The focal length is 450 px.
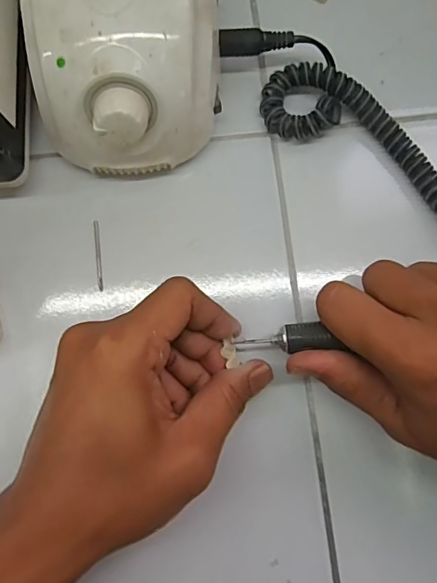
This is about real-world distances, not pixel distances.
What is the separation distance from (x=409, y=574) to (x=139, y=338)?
196 mm

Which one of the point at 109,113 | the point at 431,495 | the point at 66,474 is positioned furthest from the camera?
the point at 431,495

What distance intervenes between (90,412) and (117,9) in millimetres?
189

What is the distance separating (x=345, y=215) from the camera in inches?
12.17

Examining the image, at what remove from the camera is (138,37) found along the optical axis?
8.36 inches

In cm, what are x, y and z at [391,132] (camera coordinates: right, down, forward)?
(10.6, -9.9, 27.7)

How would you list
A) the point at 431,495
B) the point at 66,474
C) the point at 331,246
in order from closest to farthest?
the point at 66,474 < the point at 431,495 < the point at 331,246

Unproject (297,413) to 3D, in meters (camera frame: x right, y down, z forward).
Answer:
(0.045, 0.068, 0.269)

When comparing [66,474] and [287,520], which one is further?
[287,520]

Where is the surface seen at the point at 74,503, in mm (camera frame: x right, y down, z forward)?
(-60, 87, 190)

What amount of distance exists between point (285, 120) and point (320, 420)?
17.9cm

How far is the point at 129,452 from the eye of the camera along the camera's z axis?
0.636ft

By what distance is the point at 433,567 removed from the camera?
0.853ft

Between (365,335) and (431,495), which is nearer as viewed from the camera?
(365,335)

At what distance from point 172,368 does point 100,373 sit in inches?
2.42

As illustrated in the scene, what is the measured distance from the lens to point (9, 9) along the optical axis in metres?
0.233

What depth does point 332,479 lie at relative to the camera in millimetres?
265

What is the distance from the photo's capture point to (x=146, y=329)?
0.204 meters

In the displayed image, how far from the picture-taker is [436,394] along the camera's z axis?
208mm

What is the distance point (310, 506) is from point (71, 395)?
0.150m

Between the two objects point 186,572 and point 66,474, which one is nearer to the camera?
point 66,474

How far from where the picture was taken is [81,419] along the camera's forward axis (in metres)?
0.195

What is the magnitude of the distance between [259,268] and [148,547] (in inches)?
6.63
